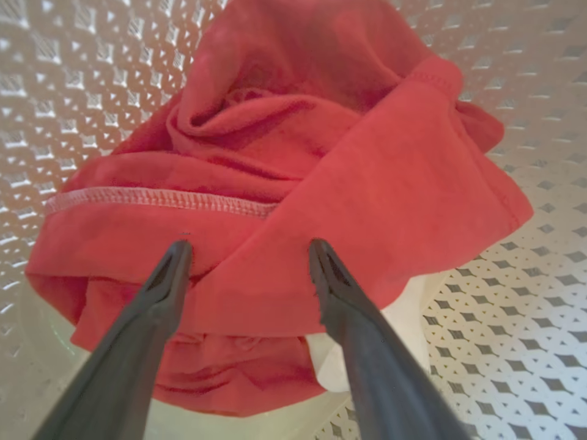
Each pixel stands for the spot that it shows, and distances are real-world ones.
[INFO] pixel column 527, row 292 distance from pixel column 7, row 355: 0.25 meters
[INFO] additional distance pixel column 448, row 370 beyond pixel column 579, row 177: 0.03 meters
[INFO] depth reading for pixel column 443, row 318: 0.18 meters
[INFO] depth to pixel column 7, row 355: 0.12 meters
